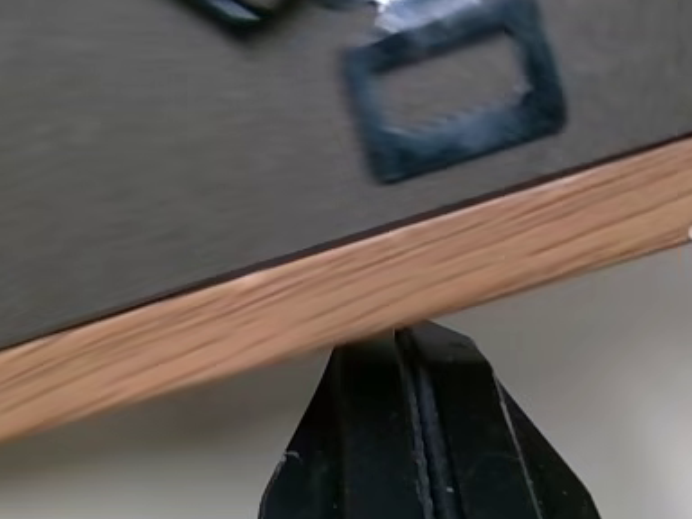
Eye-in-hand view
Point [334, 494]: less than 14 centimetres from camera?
yes
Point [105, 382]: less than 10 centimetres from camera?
yes
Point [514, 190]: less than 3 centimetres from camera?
no
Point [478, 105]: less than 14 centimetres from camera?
yes
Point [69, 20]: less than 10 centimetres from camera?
yes
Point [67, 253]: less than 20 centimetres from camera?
yes
